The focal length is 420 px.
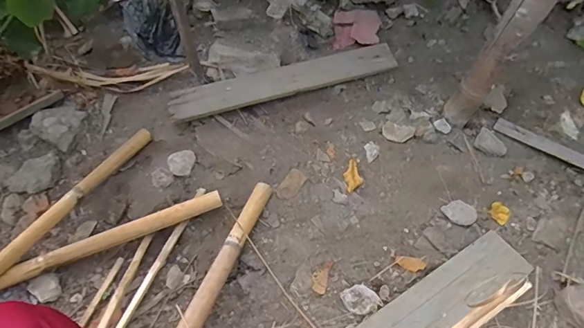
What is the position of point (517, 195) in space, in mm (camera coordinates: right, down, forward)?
(497, 69, 923)

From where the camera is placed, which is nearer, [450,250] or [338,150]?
[450,250]

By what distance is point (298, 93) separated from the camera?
108.4 centimetres

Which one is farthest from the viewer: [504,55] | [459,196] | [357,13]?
[357,13]

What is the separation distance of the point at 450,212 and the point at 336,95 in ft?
1.325

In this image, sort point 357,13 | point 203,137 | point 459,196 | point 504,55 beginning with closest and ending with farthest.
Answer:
1. point 504,55
2. point 459,196
3. point 203,137
4. point 357,13

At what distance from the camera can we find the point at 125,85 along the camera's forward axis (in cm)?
112.3

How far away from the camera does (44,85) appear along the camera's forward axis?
3.628 ft

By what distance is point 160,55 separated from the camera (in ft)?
3.897

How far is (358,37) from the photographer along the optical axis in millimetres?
1160

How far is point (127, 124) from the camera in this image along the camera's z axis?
1.066 meters

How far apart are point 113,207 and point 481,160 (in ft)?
2.786

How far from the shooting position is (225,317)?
823 millimetres

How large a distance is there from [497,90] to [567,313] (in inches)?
20.60

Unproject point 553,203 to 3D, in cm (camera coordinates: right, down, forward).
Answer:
(56.6, 8.4, 90.6)

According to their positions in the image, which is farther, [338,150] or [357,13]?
[357,13]

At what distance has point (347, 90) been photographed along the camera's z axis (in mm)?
1090

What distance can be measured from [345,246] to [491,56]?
49.4 cm

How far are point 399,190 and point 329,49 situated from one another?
45.3 cm

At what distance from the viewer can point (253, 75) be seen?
1085mm

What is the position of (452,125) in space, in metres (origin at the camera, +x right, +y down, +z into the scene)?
(0.391, -0.093, 1.021)

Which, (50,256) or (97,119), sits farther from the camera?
(97,119)

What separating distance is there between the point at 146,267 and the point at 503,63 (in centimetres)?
84.8
